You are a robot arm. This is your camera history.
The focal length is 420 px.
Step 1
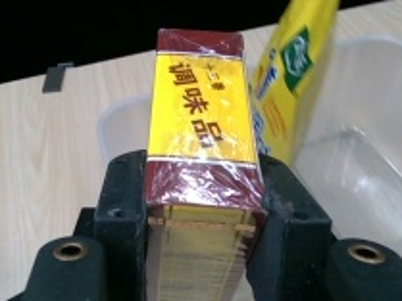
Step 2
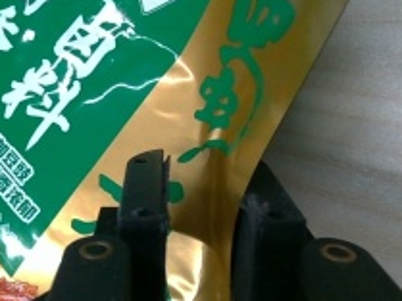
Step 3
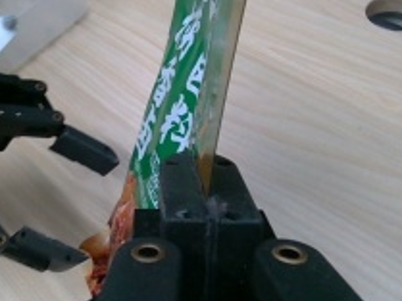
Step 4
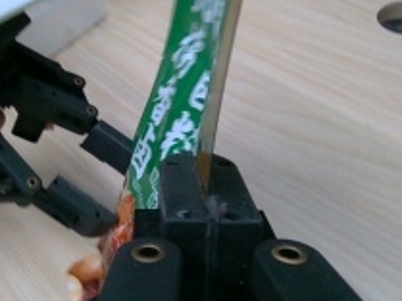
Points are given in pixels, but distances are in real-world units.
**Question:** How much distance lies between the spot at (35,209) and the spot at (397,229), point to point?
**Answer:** 23.9 centimeters.

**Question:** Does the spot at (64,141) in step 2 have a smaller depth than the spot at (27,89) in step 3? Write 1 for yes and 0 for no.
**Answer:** 1

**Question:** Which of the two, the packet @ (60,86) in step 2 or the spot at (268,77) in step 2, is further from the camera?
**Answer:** The packet @ (60,86) in step 2.

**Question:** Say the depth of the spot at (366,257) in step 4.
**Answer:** 25.4 centimeters.

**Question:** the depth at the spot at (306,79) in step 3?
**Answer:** 34.0 centimeters.

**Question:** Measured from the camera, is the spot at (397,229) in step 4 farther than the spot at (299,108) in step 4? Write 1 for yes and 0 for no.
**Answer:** 0

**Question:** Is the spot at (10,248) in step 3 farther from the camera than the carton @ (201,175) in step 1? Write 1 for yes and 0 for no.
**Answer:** 1

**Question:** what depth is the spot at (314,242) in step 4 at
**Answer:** 26.1 centimeters.

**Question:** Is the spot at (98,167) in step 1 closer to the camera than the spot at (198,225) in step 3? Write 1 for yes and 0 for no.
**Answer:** 0

